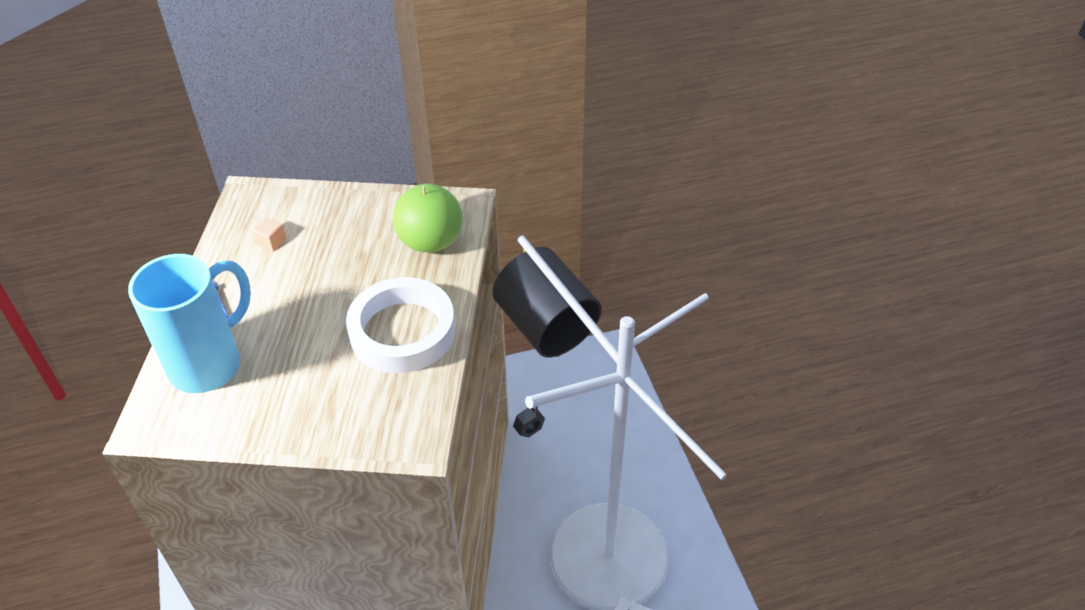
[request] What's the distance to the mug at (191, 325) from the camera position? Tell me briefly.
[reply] I'd say 86.4 centimetres.
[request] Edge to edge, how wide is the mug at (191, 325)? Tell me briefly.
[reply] 10.6 centimetres or so.
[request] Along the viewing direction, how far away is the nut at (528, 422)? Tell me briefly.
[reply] 95.5 centimetres or so.
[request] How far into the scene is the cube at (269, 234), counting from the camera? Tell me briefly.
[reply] The depth is 103.5 centimetres.
